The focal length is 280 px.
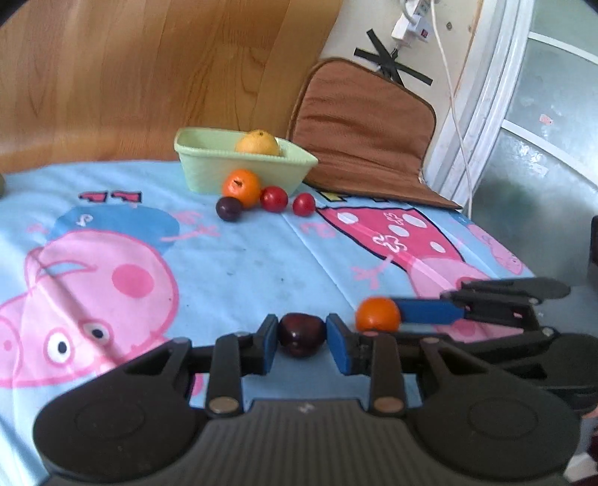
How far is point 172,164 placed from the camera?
348mm

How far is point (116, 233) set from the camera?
0.633ft

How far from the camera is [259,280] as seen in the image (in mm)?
201

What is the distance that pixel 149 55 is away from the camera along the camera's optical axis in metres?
0.28

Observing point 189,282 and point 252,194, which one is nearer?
point 189,282

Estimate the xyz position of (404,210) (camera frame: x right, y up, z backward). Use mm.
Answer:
(155, 73, -416)

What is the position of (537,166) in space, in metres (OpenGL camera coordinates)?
(0.506, 0.199, -0.428)

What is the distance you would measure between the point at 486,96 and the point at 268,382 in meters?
0.77

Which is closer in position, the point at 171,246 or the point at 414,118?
the point at 171,246

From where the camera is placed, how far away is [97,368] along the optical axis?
0.10 m

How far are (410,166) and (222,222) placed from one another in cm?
52.8

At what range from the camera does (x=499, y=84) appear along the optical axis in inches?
18.04

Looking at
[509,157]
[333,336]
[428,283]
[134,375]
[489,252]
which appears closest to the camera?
[134,375]

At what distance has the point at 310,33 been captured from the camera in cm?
34.8

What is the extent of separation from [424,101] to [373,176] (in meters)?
0.25

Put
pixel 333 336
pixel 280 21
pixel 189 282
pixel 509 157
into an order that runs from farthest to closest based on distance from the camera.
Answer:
pixel 509 157 > pixel 280 21 > pixel 189 282 > pixel 333 336

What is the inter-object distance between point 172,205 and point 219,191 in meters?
0.06

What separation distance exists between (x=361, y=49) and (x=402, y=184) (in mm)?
292

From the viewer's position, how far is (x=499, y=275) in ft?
1.07

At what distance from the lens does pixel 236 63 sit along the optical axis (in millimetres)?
352

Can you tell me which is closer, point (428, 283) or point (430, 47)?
point (428, 283)

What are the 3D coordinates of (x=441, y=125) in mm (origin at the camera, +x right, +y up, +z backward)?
(357, 346, -610)

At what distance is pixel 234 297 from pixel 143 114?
36.6 cm
